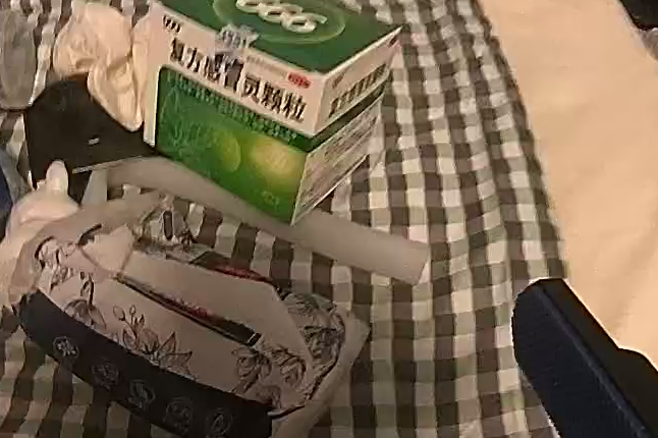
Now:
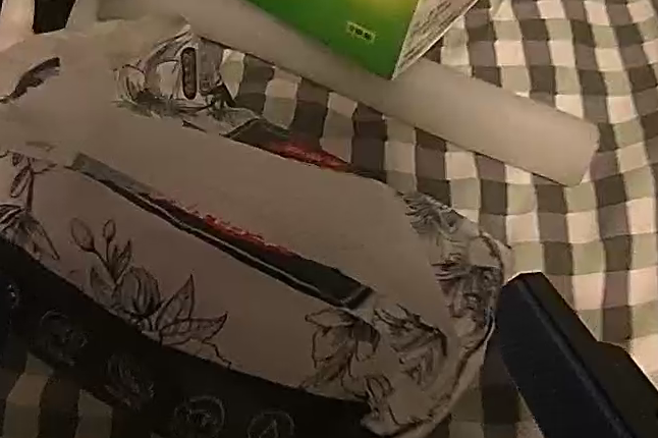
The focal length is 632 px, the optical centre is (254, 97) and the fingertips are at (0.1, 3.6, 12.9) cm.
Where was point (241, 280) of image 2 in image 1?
[199, 334]
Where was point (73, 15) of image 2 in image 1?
[91, 182]
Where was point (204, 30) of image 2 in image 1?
[178, 192]
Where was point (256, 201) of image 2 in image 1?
[206, 295]
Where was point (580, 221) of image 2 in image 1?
[420, 306]
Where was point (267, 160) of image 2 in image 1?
[212, 275]
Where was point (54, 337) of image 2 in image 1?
[98, 372]
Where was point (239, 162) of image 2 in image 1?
[197, 276]
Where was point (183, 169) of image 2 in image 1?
[167, 280]
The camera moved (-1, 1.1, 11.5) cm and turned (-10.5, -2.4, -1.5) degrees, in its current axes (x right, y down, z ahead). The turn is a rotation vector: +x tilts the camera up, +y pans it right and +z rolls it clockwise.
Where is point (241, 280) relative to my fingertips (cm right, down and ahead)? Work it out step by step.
Match in image 1: (199, 334)
Lens distortion: too large to triangulate
Estimated depth ≈ 10.7 cm
Right of the camera = (x - centre x) * depth / focal length = (241 - 254) * 10.7 / 632 = -0.2 cm
Down from the camera = (y - centre y) * depth / focal length = (280 - 97) * 10.7 / 632 = 3.1 cm
From the fingertips = (right, down, depth) - fingertips = (-0.2, 3.1, 10.7) - (0.1, 3.6, 12.9) = (-0.3, -0.5, -2.2) cm
If I closed now, would that point be between the fingertips? yes
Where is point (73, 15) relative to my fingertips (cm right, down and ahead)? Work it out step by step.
Match in image 1: (91, 182)
Lens distortion: too large to triangulate
Estimated depth ≈ 20.4 cm
Right of the camera ≈ -6.1 cm
Down from the camera ≈ -2.7 cm
From the fingertips = (right, down, depth) - fingertips = (-6.1, -2.7, 20.4) - (0.1, 3.6, 12.9) = (-6.2, -6.3, 7.5) cm
If I closed now, would that point be between the fingertips? no
